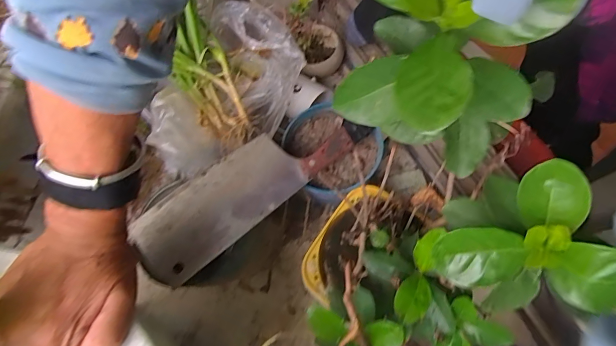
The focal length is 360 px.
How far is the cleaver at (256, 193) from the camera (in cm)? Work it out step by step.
Edges: (148, 275), (341, 119)
Actual size ~ 29.5 cm
Size in the image = sqrt((341 - 148)**2 + (275 - 119)**2) = 248 px
Depth = focal length * actual size / size in the image = 360 * 29.5 / 248 = 42.8 cm
